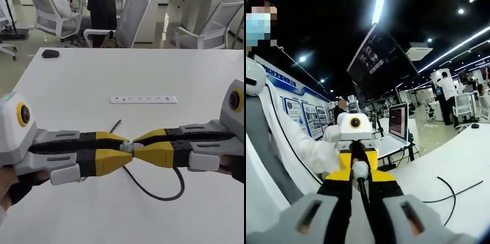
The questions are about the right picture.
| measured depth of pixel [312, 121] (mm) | 2578 |
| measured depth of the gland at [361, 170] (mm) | 115 |
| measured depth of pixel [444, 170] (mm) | 415 |
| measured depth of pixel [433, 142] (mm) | 2308 |
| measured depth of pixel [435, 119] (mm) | 3901 |
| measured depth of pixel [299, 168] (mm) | 237 |
